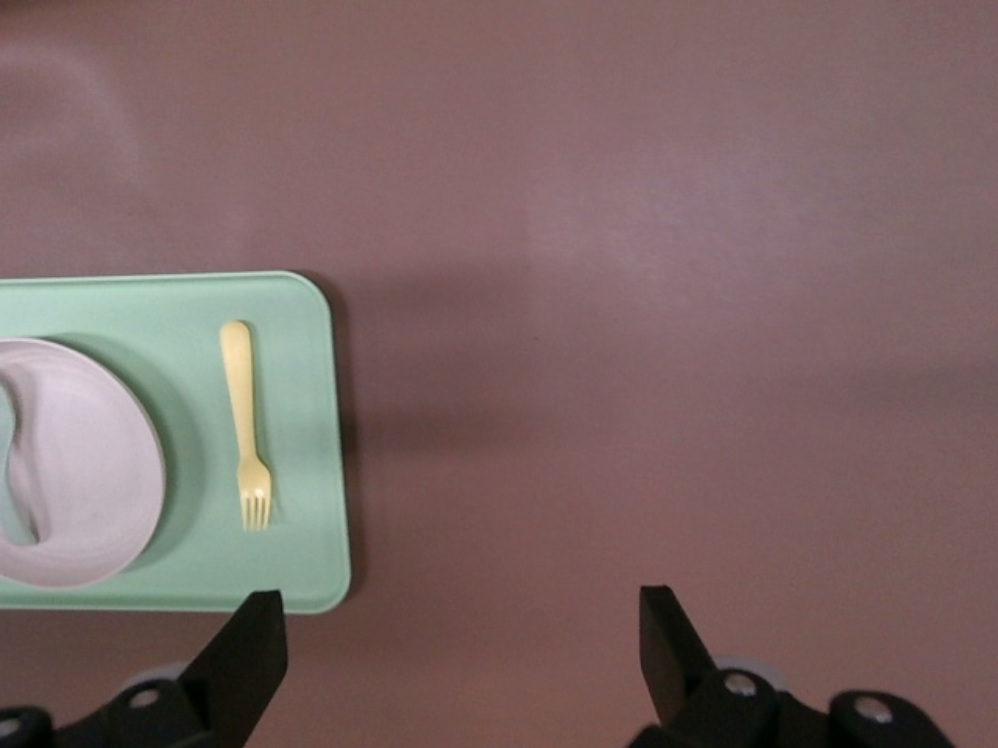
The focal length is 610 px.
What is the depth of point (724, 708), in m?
0.097
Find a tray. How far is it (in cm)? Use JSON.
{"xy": [144, 326], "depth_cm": 44.7}
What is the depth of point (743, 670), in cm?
10.6
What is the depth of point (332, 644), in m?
0.488
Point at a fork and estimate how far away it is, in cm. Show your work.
Pixel: (237, 346)
Edges: (234, 321), (260, 529)
Size in the image = √((260 − 234)² + (529 − 321)²) = 210 px
Real size ≈ 16.2 cm
Depth = focal length × real size ÷ size in the image = 610 × 16.2 ÷ 210 = 47.1 cm
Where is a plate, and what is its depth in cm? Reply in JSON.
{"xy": [84, 468], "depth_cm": 46.9}
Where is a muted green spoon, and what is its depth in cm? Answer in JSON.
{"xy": [16, 522], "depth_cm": 47.7}
